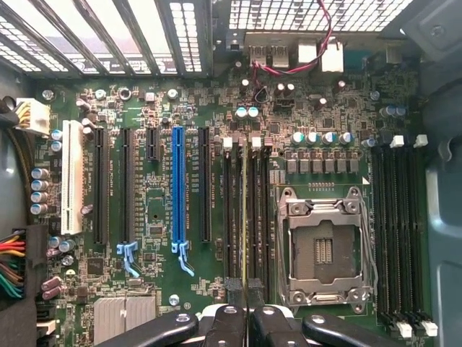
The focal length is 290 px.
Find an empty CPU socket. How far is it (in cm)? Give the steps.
Location: (322, 249)
Endpoints: (323, 199), (326, 303)
Size in the image = √((326 − 323)² + (303 − 199)²) = 104 px
True size ≈ 8.4 cm
Depth = focal length × true size / size in the image = 290 × 8.4 / 104 = 23.4 cm
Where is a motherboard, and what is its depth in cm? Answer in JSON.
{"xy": [156, 216], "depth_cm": 22.9}
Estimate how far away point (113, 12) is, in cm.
15.0
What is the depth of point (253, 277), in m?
0.227
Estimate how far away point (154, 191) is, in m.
0.231
